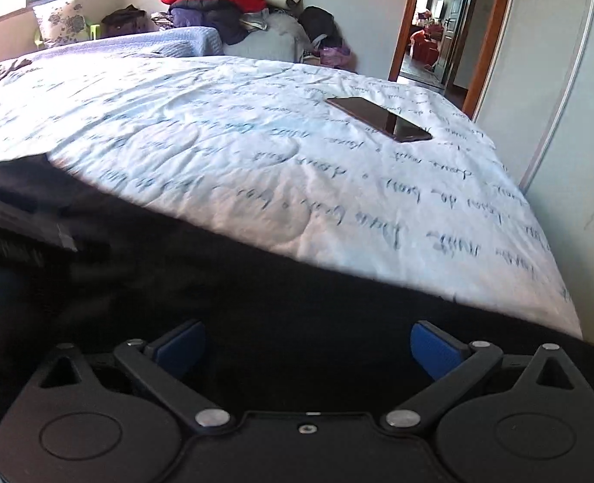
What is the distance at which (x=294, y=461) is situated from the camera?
0.045 metres

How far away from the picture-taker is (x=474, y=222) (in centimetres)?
23.6

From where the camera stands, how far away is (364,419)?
0.055 m

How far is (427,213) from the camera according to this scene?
237 mm

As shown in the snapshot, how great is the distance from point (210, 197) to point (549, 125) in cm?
83.4

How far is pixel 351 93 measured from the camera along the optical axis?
480 millimetres

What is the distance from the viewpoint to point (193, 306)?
0.532 feet

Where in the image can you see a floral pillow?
(62, 23)

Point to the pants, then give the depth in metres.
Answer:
[306, 316], 0.162 metres

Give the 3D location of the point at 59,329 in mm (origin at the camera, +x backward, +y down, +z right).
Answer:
(-127, 44, -123)

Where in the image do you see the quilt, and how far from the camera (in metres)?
[221, 153], 0.286 metres

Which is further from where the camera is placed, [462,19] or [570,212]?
[462,19]

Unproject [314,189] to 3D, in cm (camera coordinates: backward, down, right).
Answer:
(-25.0, -4.1, 1.3)

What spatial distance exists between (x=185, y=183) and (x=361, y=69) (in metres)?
2.440

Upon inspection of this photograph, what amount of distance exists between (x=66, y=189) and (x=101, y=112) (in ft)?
0.678

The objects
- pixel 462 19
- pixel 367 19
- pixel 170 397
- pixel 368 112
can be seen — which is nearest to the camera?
pixel 170 397

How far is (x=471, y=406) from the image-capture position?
2.09 inches

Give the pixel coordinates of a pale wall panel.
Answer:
(586,122)

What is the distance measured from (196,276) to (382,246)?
4.69 inches

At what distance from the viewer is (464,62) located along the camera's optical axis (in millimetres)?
3023

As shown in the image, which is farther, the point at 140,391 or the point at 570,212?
the point at 570,212
